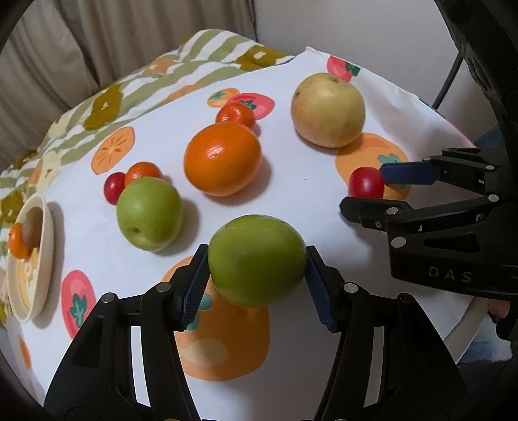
A curtain drawn across the picture starting from the right side would cover which first, the orange @ <222, 160> or the red cherry tomato @ <365, 181>?

the red cherry tomato

Is a leftward move in the image the correct choice for getting from the orange @ <222, 160> to the red cherry tomato @ <365, 181>?

no

When a scanner sweeps this picture from top to bottom, does it reach the green apple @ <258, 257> later than the red cherry tomato @ <365, 181>?

yes

